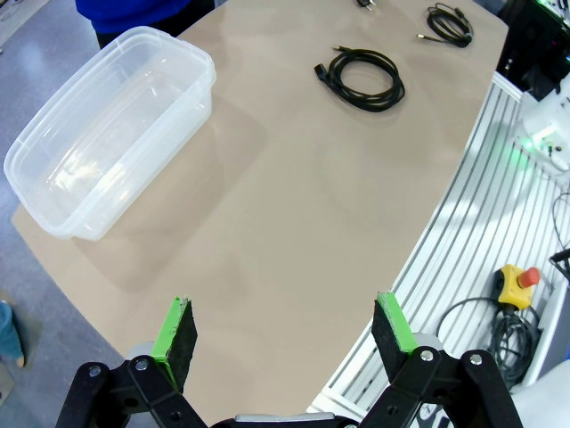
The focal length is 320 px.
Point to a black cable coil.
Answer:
(362, 77)

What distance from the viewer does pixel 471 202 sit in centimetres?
64.9

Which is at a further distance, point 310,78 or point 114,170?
point 310,78

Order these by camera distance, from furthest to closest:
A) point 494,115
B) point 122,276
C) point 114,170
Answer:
point 494,115
point 122,276
point 114,170

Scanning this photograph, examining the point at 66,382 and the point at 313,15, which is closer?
the point at 313,15

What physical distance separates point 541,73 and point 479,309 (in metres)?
2.10

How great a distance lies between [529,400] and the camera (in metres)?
0.25

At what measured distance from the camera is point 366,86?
0.55m

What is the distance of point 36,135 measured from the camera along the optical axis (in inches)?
15.51

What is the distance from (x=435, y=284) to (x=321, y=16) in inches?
24.23

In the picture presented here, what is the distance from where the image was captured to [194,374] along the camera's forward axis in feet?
1.30

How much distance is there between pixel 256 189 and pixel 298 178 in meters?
0.07

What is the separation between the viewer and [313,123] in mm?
517

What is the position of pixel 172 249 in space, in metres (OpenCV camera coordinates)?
(-0.161, 0.042, 0.447)

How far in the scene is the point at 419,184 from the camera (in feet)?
1.62

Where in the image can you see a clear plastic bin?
(106,142)

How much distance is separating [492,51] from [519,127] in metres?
0.23

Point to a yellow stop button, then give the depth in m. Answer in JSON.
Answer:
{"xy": [515, 283], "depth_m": 0.533}

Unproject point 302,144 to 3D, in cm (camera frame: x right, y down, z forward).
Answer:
(2.9, -12.1, 50.5)

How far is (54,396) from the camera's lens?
1103mm
